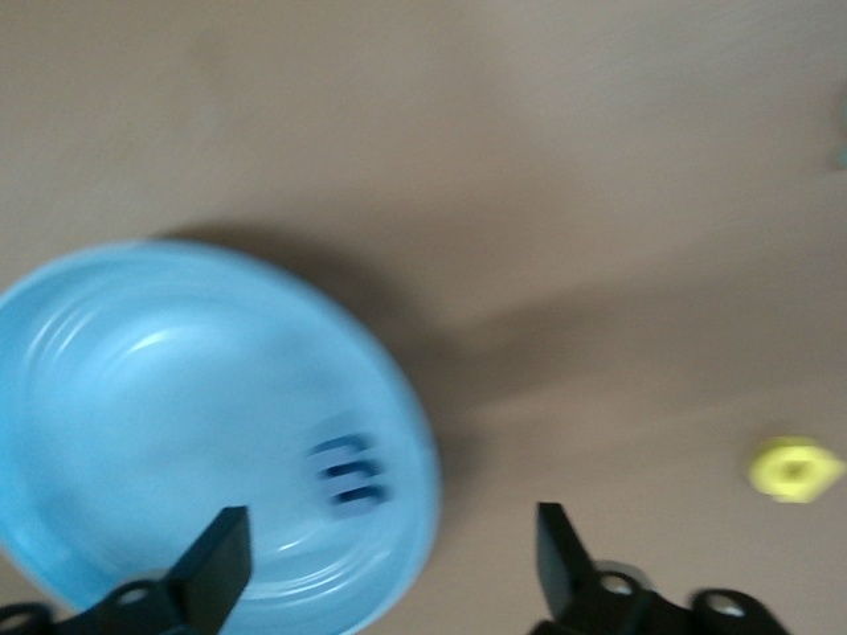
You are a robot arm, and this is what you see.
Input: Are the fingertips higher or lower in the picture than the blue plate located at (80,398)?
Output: lower
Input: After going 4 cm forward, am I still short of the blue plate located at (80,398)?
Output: yes
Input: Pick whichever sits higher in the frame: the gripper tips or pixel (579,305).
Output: pixel (579,305)
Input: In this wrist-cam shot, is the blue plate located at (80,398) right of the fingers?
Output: no
